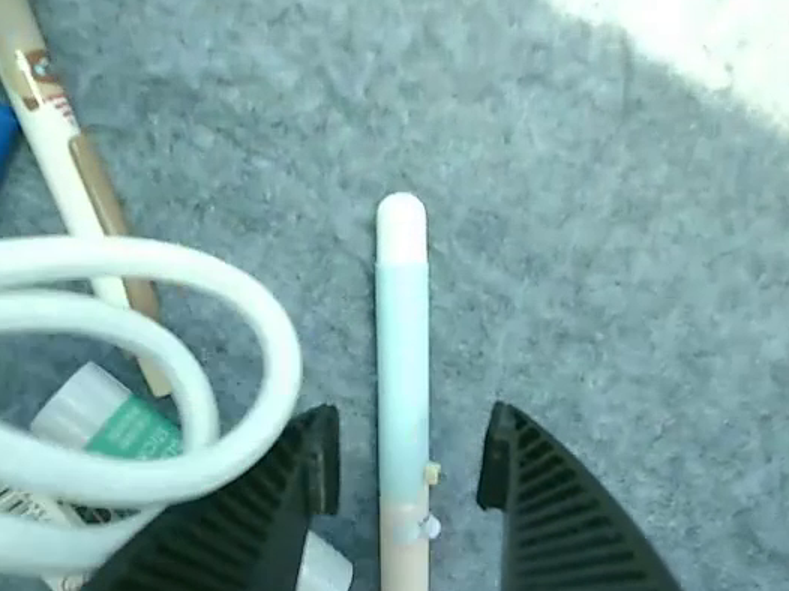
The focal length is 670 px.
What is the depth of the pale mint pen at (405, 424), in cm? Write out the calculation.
Physical size ~ 1.2 cm
Edges: (378, 425), (429, 424)
Size in pixels = sqrt((429 - 378)**2 + (425 - 424)**2) = 51 px
Distance = focal length * physical size / size in pixels = 670 * 1.2 / 51 = 15.8 cm
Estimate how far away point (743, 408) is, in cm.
17.0
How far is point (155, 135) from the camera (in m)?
0.153
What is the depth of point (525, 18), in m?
0.149
